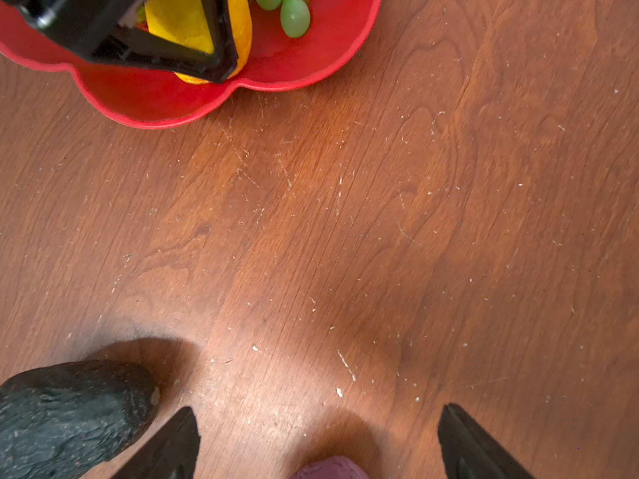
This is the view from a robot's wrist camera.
<question>How far do I shift left or right to line up with the fruit bowl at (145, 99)? Measure in inches. A rough figure will do.</question>
<answer>Left: 4 inches.</answer>
<question>Estimate depth: the fruit bowl. Measure in inches. A rough figure will do.</question>
<answer>6 inches.</answer>
<question>Check the wrist cam and decide if the hand goes up or down to aim at the fruit bowl.</question>
<answer>Up.</answer>
